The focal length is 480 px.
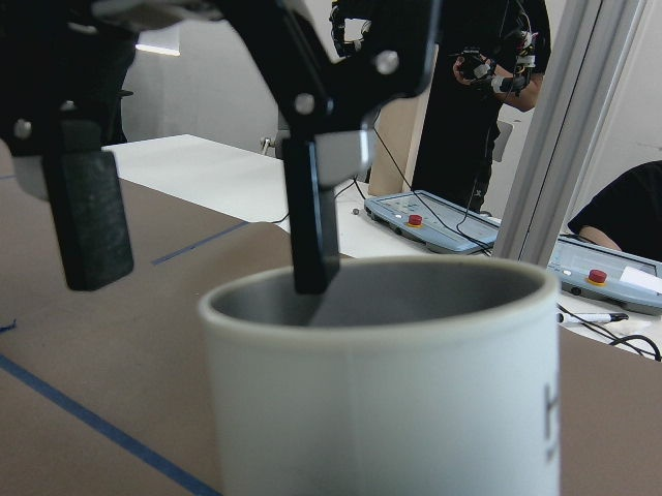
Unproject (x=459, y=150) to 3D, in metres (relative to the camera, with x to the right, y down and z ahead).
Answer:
(0.398, -0.301, 1.495)

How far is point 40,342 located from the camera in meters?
0.435

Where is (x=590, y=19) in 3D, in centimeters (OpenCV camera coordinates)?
(23.9, -21.1, 44.1)

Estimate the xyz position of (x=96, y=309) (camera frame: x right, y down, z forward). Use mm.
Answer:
(-243, 65, 493)

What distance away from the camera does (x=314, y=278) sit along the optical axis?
0.140 metres

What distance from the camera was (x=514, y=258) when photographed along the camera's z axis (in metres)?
0.546

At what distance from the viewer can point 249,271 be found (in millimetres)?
611

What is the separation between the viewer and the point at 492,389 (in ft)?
0.329

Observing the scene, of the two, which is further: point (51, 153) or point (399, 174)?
point (399, 174)

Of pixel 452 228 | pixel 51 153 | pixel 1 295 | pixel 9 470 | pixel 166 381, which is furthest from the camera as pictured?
pixel 452 228

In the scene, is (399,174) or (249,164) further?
(249,164)

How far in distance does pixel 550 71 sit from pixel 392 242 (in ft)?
1.893

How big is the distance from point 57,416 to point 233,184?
0.928 metres

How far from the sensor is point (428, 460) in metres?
0.100

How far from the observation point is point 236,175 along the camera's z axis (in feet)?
4.331

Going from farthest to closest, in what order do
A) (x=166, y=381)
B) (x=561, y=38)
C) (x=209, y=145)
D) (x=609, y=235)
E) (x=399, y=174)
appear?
(x=209, y=145) > (x=609, y=235) > (x=399, y=174) > (x=561, y=38) > (x=166, y=381)

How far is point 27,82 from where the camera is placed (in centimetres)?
13.1

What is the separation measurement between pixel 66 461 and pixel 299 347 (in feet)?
1.036

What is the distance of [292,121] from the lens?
12.9 centimetres

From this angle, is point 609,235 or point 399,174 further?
point 609,235

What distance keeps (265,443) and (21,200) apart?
0.774m

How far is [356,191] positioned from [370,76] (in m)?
1.192

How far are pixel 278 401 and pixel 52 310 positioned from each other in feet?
1.531
